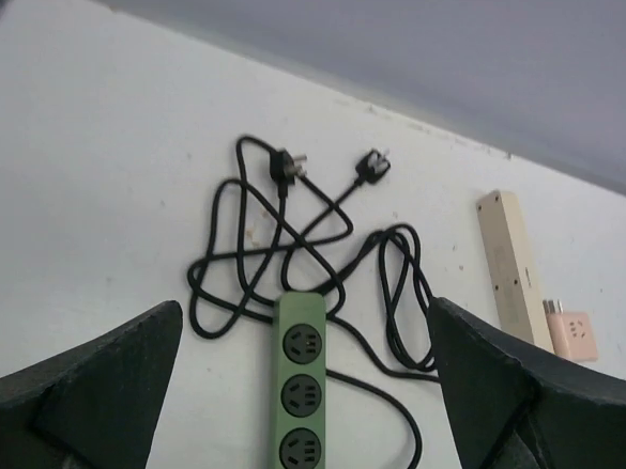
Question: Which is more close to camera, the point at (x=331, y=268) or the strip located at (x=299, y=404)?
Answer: It looks like the strip located at (x=299, y=404) is nearer.

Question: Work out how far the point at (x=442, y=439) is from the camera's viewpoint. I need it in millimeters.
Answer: The depth is 438mm.

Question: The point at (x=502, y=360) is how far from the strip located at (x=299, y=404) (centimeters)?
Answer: Best guess: 30.4cm.

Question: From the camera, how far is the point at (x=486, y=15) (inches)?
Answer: Its depth is about 18.2in.

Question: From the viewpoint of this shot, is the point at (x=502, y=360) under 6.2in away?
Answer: yep

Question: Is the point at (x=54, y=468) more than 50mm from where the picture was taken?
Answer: yep

